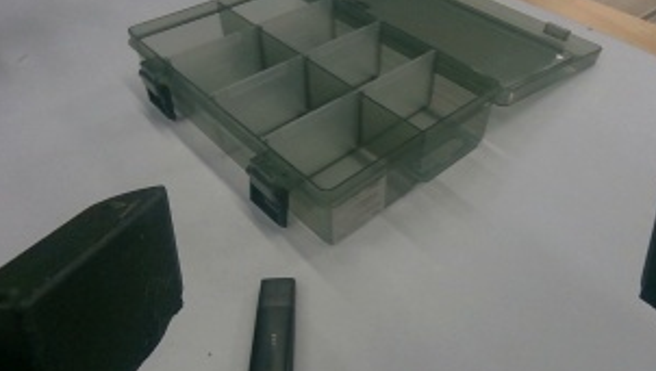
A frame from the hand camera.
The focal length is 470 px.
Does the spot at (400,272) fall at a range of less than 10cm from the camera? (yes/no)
No

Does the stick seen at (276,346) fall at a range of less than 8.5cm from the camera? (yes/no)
No

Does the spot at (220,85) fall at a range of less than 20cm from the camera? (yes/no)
No

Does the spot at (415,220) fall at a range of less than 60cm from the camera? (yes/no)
Yes

